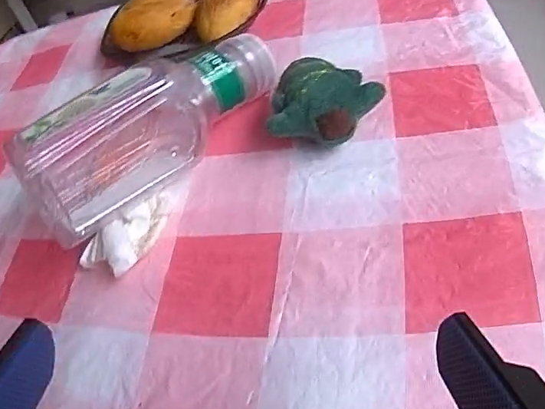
Prompt: Which of the tissue or the plastic bottle at (123,148) survives longer if the picture is cropped upward from its bottom?
Response: the plastic bottle

Prompt: If the arm reached for the image centre instead of the tissue, which way would it need to shift to reach the tissue, right or left?
Response: left

Prompt: When swapping the plastic bottle at (123,148) and the plush toy, which object travels toward the left of the frame: the plush toy or the plastic bottle at (123,148)?
Response: the plush toy

Prompt: Working left-to-right across the frame, which of the tissue and the plush toy gets handled last, the plush toy or the tissue?
Response: the plush toy

